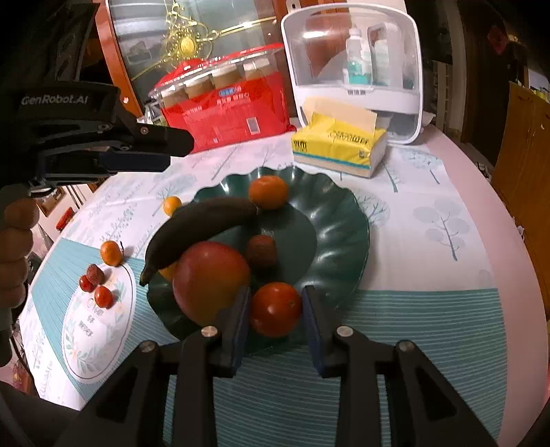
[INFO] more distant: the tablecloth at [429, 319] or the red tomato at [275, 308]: tablecloth
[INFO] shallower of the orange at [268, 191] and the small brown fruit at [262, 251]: small brown fruit
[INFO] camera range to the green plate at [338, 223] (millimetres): 208
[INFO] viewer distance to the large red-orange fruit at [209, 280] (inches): 5.2
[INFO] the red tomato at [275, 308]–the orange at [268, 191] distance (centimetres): 15.4
